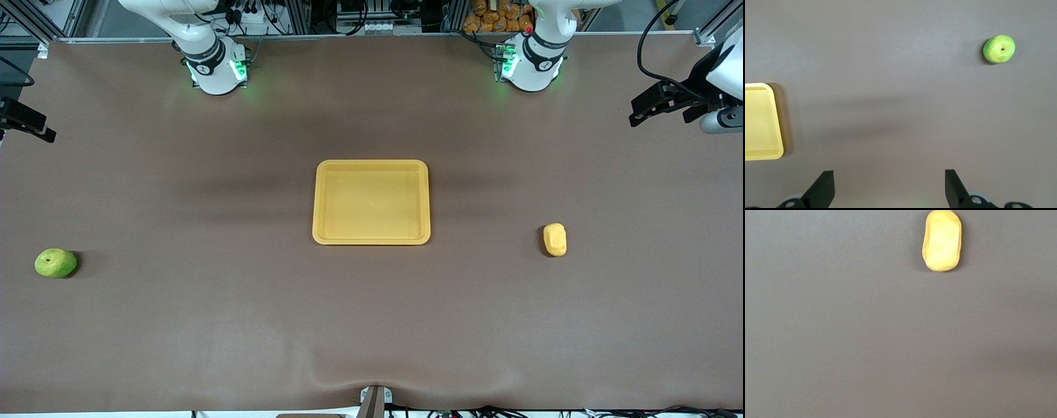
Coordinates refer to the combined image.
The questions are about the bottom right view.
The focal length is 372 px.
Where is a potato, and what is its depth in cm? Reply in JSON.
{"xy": [944, 241], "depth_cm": 54.2}
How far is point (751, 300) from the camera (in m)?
0.631
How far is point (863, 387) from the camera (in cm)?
65.7
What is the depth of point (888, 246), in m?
0.599
